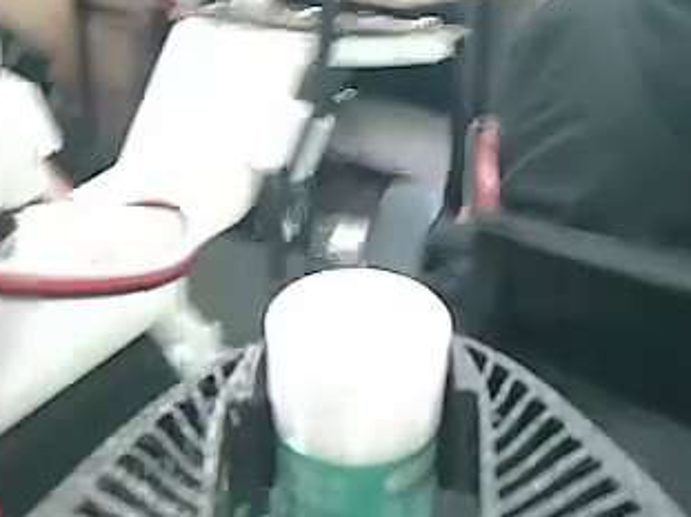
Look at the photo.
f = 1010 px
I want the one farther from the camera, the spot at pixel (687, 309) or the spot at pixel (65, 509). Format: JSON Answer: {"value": "spot at pixel (687, 309)"}
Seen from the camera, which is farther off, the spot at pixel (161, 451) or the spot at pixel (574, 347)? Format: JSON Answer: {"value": "spot at pixel (574, 347)"}
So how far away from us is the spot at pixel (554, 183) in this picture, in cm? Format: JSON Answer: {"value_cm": 64.1}
